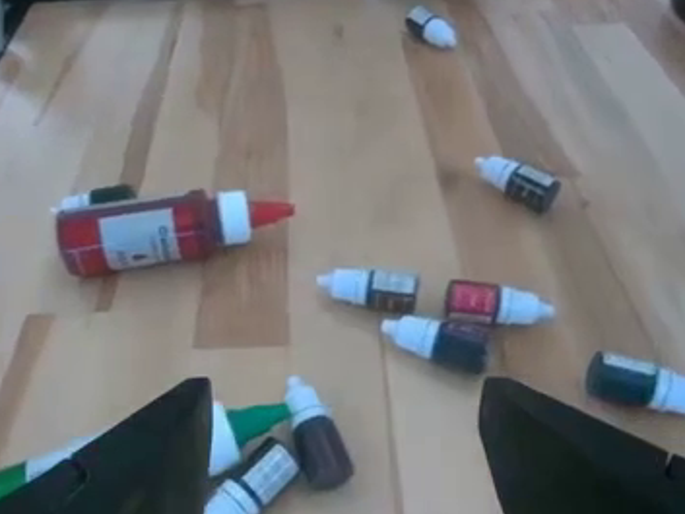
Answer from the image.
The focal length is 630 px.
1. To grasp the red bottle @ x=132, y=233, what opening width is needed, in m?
Around 0.031 m.
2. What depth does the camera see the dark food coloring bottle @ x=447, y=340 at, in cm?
Around 27.4 cm.
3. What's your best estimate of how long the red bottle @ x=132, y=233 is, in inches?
Around 4.7 in.
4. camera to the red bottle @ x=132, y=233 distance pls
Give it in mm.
Around 315 mm.
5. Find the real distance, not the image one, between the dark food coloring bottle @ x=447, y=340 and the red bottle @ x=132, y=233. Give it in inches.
Around 6.3 in.
